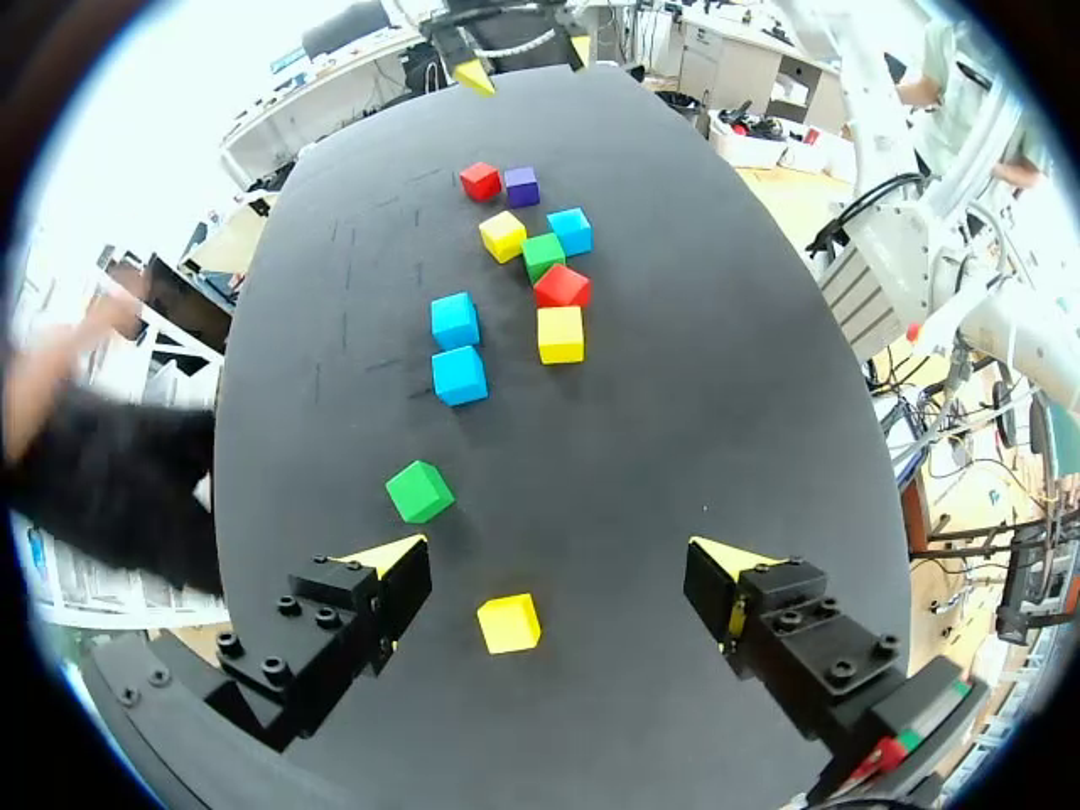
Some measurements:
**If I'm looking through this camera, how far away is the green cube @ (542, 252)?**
Roughly 25.9 cm from the viewpoint.

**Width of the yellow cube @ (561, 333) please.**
The yellow cube @ (561, 333): about 3.0 cm.

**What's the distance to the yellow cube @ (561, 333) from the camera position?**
The yellow cube @ (561, 333) sits about 23.5 cm away.

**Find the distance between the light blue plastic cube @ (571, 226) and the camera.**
It's about 26.5 cm away.

